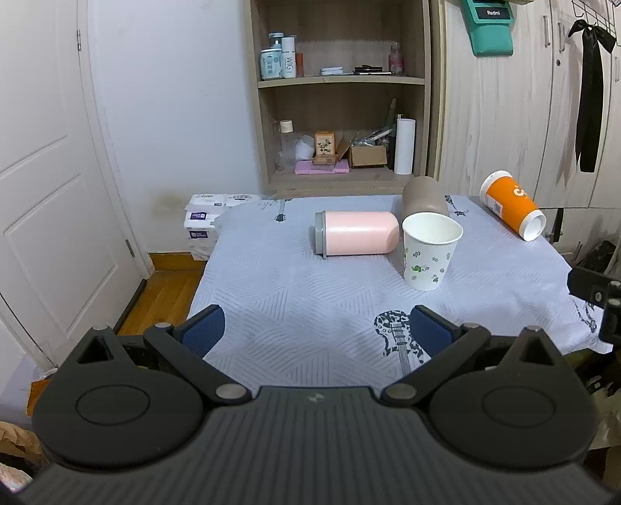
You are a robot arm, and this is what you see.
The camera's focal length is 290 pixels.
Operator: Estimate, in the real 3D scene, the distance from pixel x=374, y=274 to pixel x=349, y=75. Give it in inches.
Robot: Around 23.7 inches.
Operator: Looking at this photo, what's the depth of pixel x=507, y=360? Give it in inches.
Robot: Estimated at 2.5 inches.
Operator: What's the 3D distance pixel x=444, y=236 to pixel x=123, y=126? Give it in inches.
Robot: Looks like 53.7 inches.
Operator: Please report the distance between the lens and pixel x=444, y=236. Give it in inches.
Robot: Maybe 13.2 inches.
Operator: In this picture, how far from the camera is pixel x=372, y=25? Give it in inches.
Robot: Roughly 30.9 inches from the viewpoint.
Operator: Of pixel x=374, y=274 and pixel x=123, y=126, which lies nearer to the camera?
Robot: Pretty sure it's pixel x=374, y=274.
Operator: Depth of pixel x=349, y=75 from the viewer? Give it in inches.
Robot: Looks like 27.8 inches.
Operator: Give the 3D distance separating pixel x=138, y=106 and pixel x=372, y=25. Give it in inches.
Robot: 39.9 inches
